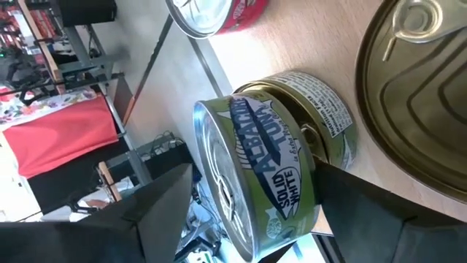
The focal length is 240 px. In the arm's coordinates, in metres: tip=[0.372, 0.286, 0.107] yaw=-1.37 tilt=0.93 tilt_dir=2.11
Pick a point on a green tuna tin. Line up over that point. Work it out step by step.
Green tuna tin: pixel (251, 185)
Going straight down, the gripper lands at: (256, 175)
Gap right in the image ≈ 0.010 m, after correcting for the viewing angle (in raw pixels, the point is left of the landing spot)
Gap up in the image ≈ 0.010 m, after correcting for the viewing angle (in raw pixels, the point is below the landing spot)
Image right, in the arm's axes = (cos(yaw), sin(yaw)) = (cos(-1.37), sin(-1.37)) = (0.199, -0.980)
Image up, in the arm's axes = (-sin(yaw), cos(yaw)) = (0.980, 0.199)
Move = gap right × image right + gap up × image up = 0.010 × (0.199, -0.980) + 0.010 × (0.980, 0.199) = (0.012, -0.008) m
New position = tip + move = (0.372, 0.286) + (0.012, -0.008) = (0.384, 0.278) m
Distance to move = √(0.012² + (-0.008)²) = 0.014 m
Lined up before moving (within 0.02 m)? 0.014 < 0.02, so yes
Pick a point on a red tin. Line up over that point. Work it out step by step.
Red tin: pixel (227, 11)
Going straight down, the gripper lands at: (256, 175)
Gap right in the image ≈ -0.065 m
Gap up in the image ≈ 0.058 m
Image right, in the arm's axes = (cos(yaw), sin(yaw)) = (cos(-1.37), sin(-1.37)) = (0.199, -0.980)
Image up, in the arm's axes = (-sin(yaw), cos(yaw)) = (0.980, 0.199)
Move = gap right × image right + gap up × image up = -0.065 × (0.199, -0.980) + 0.058 × (0.980, 0.199) = (0.044, 0.075) m
New position = tip + move = (0.372, 0.286) + (0.044, 0.075) = (0.416, 0.361) m
Distance to move = √(0.044² + 0.075²) = 0.087 m
Lined up before moving (within 0.02 m)? 0.087 ≥ 0.02, so no
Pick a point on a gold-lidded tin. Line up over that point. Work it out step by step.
Gold-lidded tin: pixel (416, 95)
Going straight down, the gripper lands at: (256, 175)
Gap right in the image ≈ 0.037 m
Gap up in the image ≈ 0.043 m
Image right, in the arm's axes = (cos(yaw), sin(yaw)) = (cos(-1.37), sin(-1.37)) = (0.199, -0.980)
Image up, in the arm's axes = (-sin(yaw), cos(yaw)) = (0.980, 0.199)
Move = gap right × image right + gap up × image up = 0.037 × (0.199, -0.980) + 0.043 × (0.980, 0.199) = (0.050, -0.028) m
New position = tip + move = (0.372, 0.286) + (0.050, -0.028) = (0.422, 0.258) m
Distance to move = √(0.050² + (-0.028)²) = 0.057 m
Lined up before moving (within 0.02 m)? 0.057 ≥ 0.02, so no
